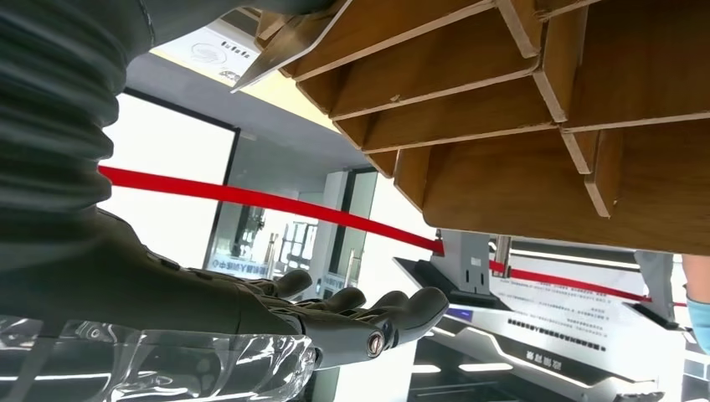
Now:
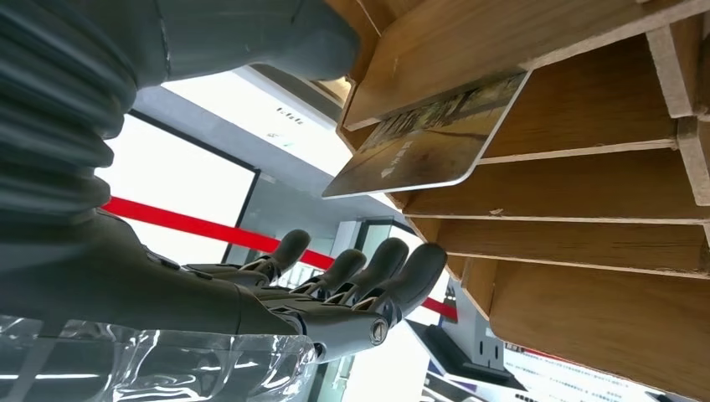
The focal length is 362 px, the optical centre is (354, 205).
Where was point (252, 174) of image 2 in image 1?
[232, 134]
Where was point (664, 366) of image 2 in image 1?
[548, 221]
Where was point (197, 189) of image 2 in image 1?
[177, 154]
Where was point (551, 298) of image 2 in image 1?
[470, 185]
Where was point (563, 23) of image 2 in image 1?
out of view
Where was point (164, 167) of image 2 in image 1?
[140, 134]
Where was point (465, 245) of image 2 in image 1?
[385, 141]
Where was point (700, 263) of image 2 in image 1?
[545, 115]
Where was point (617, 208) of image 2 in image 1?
[476, 73]
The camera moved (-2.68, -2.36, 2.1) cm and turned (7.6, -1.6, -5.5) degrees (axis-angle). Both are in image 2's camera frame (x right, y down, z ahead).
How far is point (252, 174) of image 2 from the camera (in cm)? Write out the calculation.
In image 1: (232, 134)
Lens distortion: small
With the camera's turn undone = (232, 134) rotated by (-7.6, 1.6, 5.5) degrees = (250, 173)
Disparity in x = 250 - 252 = -2 px, too small to triangulate
Depth ≈ 341.4 cm
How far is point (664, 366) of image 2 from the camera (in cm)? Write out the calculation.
In image 1: (548, 221)
Lens distortion: small
With the camera's turn undone = (548, 221) rotated by (-7.6, 1.6, 5.5) degrees = (560, 290)
Disparity in x = 560 - 664 = -104 px
Pixels from centre = 560 - 354 = 206 px
Depth = (focal length * move right - pixels from centre * move ahead) / disparity = (362 * (-2.68) - 206 * 2.1) / (-104) = (-970.16 - 432.6) / (-104) = -1402.76 / (-104) = 13.5 cm
